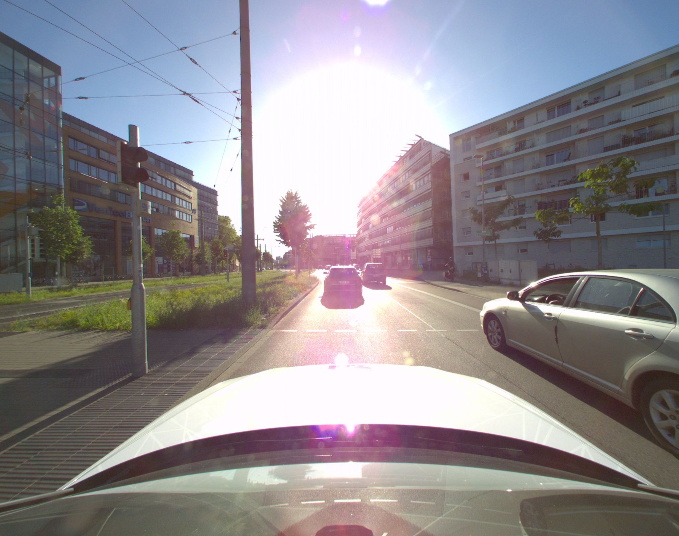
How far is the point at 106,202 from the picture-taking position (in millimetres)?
46027

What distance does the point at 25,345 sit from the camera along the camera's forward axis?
218 inches

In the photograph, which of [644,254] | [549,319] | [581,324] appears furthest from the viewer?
[644,254]

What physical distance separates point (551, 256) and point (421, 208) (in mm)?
22203

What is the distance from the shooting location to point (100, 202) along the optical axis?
45.1 m

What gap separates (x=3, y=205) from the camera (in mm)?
32780

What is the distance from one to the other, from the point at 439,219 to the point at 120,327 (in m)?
46.8

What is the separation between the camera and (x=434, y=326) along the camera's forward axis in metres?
6.52

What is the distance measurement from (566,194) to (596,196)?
1017 inches

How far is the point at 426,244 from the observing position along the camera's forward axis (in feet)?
156

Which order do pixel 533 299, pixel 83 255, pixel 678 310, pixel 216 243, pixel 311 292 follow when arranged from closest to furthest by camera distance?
pixel 678 310, pixel 533 299, pixel 311 292, pixel 83 255, pixel 216 243

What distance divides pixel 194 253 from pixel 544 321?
79862mm

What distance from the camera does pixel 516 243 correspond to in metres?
35.4

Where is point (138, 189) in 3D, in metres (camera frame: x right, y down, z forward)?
(-2.77, -1.07, 3.72)

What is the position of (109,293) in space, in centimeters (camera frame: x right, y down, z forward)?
(-1578, 173, 1876)

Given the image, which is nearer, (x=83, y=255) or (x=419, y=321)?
(x=419, y=321)

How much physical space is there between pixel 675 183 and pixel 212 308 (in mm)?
41543

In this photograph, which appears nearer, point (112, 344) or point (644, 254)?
point (112, 344)

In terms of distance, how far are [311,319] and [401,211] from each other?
5428 centimetres

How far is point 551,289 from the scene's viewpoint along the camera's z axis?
11.6ft

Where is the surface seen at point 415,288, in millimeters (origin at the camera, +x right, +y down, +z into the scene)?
(4880, 1286, 16746)

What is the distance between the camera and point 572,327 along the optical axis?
2.98 m
